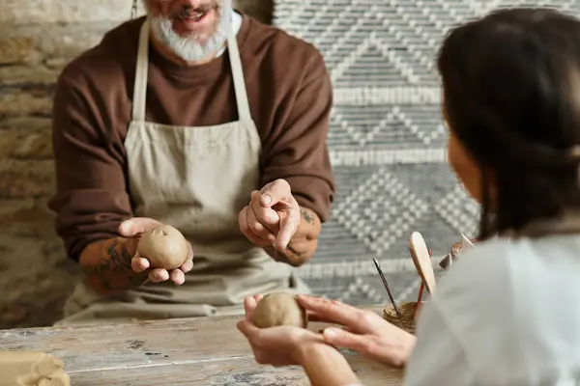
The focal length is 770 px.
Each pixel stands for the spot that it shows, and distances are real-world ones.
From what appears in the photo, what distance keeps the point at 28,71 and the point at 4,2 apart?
19 centimetres

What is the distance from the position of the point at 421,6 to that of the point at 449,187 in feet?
1.81

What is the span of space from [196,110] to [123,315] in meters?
0.51

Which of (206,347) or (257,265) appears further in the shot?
(257,265)

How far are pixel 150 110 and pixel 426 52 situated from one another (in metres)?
0.87

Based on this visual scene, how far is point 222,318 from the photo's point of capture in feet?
4.58

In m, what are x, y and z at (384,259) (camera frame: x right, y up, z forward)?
(0.28, -0.20, 2.33)

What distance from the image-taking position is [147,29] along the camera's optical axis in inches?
73.9

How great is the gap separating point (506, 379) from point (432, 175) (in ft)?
5.37

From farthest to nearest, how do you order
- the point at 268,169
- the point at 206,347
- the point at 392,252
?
the point at 392,252 > the point at 268,169 > the point at 206,347

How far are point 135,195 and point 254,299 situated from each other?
820 millimetres

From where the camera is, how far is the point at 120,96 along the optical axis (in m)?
1.83

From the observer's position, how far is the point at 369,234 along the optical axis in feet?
7.54

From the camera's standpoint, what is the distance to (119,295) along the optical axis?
182cm

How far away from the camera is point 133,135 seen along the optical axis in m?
1.82

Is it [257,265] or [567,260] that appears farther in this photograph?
[257,265]

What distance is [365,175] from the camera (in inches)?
88.9

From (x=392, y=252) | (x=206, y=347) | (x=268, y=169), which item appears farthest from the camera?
(x=392, y=252)

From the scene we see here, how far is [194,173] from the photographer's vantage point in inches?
71.3

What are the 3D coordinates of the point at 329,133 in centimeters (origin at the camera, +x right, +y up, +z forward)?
(11, 17, 221)

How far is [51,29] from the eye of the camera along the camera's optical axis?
2.08 metres

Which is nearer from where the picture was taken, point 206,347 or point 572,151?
point 572,151

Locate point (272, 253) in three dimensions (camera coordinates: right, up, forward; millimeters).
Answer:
(-41, -138, 1766)
